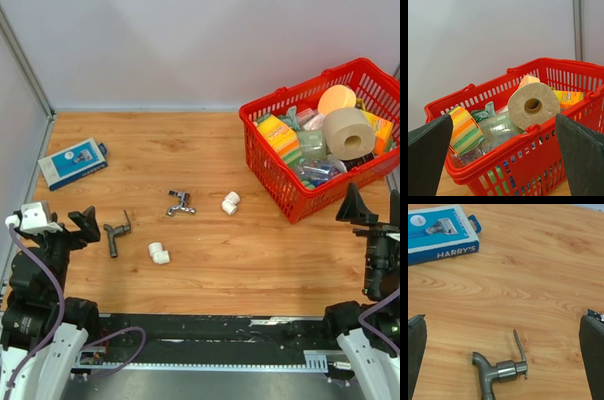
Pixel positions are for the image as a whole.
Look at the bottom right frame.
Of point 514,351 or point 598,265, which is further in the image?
point 598,265

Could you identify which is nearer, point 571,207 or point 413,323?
point 413,323

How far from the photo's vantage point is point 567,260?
56.4cm

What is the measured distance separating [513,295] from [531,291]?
3.7cm

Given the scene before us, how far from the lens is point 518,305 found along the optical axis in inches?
18.63

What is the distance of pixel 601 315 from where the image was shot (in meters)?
0.469

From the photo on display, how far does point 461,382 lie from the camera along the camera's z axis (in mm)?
380

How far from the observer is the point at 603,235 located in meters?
0.642

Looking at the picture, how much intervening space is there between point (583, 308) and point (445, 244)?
0.280 metres

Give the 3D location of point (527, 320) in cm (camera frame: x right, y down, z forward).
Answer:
(3.6, 3.1, 46.0)

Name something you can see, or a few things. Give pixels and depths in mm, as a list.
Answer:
- dark grey L-shaped faucet (491,379): 372 mm

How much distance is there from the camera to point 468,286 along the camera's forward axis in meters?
0.475

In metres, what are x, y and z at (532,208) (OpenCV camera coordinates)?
(0.066, -0.230, 0.644)

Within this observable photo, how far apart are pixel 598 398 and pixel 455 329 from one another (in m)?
0.324

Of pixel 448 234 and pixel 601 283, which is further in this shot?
pixel 601 283

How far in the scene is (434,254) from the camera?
18.71 inches

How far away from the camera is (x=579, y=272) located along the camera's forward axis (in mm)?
552

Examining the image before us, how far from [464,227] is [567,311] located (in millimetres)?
254
